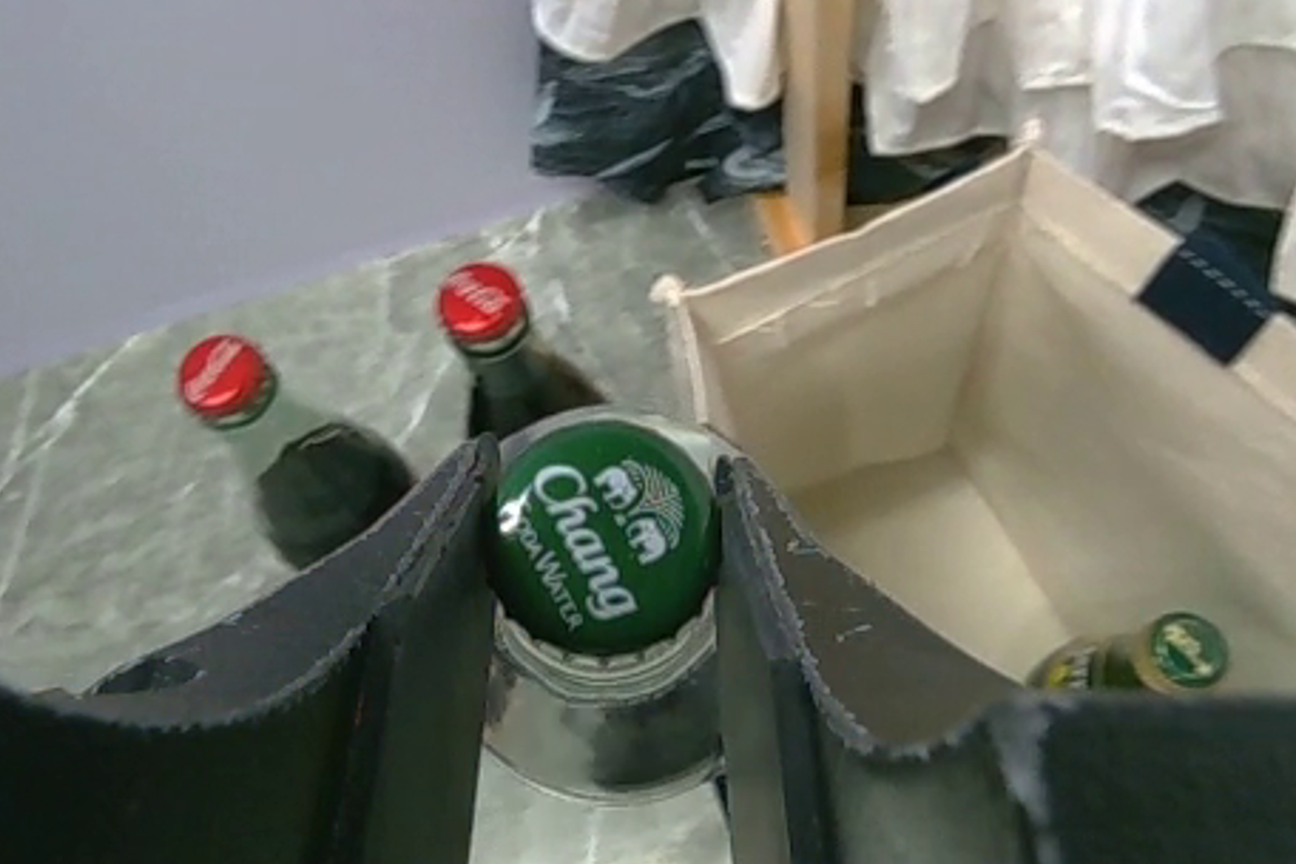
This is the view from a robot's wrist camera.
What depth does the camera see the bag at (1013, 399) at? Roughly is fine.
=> 50 centimetres
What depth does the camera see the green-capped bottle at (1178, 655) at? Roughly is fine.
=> 36 centimetres
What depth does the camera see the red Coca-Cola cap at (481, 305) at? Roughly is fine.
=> 34 centimetres
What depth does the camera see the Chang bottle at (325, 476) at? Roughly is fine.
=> 39 centimetres
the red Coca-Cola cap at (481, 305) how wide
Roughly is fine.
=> 3 centimetres
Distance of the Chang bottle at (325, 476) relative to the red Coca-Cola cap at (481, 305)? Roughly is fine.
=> 10 centimetres
